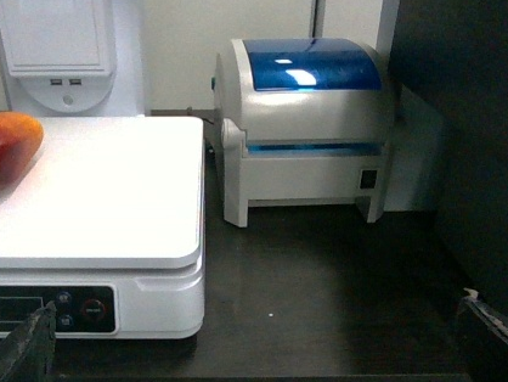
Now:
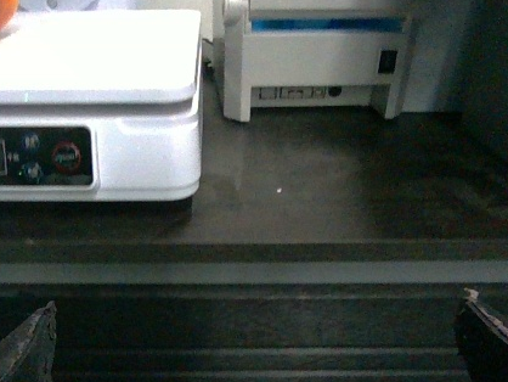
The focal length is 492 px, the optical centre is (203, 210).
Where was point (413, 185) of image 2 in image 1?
[386, 306]
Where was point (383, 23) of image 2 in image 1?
[364, 147]
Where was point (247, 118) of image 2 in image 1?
[245, 224]
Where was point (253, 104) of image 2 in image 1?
[250, 207]
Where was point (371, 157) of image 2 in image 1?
[352, 270]
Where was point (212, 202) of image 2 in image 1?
[213, 329]
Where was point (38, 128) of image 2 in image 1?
[70, 287]
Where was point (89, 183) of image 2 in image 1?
[112, 330]
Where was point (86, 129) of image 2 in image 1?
[110, 288]
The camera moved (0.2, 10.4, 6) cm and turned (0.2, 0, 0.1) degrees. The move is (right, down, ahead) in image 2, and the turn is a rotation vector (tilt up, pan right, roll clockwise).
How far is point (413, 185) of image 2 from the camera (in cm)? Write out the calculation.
In image 1: (386, 306)
Lens distortion: small
Without the rotation = (386, 306) rotated by (-0.2, 0, -0.1) degrees = (386, 307)
Parallax in y = 307 - 185 = 122 px
Pixels from centre = 307 - 210 = 97 px
Depth = (focal length * move down - pixels from centre * move ahead) / parallax = (492 * 10.4 - 97 * 6) / 122 = (5116.8 - 582) / 122 = 4534.8 / 122 = 37.2 cm
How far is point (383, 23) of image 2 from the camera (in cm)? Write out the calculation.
In image 1: (364, 147)
Lens distortion: small
Without the rotation = (364, 147) rotated by (-0.2, 0, -0.1) degrees = (364, 148)
Parallax in y = 148 - 23 = 125 px
Pixels from centre = 148 - 210 = -62 px
Depth = (focal length * move down - pixels from centre * move ahead) / parallax = (492 * 10.4 - (-62) * 6) / 125 = (5116.8 - (-372)) / 125 = 5488.8 / 125 = 43.9 cm
